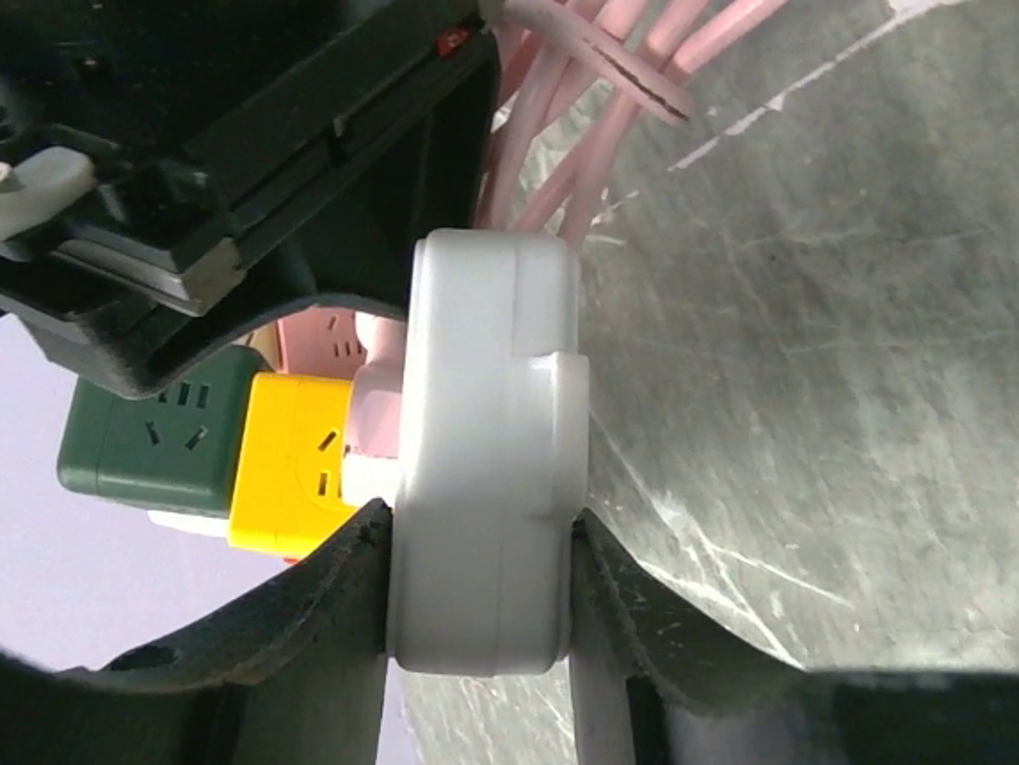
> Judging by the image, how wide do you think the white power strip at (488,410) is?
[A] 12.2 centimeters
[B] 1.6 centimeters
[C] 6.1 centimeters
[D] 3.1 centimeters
D
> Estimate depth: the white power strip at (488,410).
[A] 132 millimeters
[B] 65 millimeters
A
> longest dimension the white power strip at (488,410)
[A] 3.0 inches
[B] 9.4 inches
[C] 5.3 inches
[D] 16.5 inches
A
